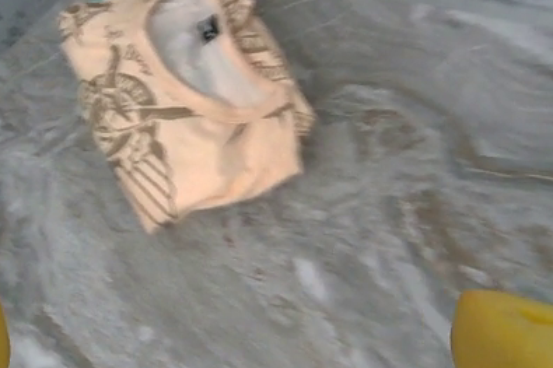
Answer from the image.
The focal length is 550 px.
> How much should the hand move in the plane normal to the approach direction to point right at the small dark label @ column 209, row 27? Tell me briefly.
Shift 0.012 meters left and 0.048 meters down.
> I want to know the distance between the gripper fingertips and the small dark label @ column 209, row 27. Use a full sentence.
The gap from the gripper tips to the small dark label @ column 209, row 27 is around 0.351 meters.
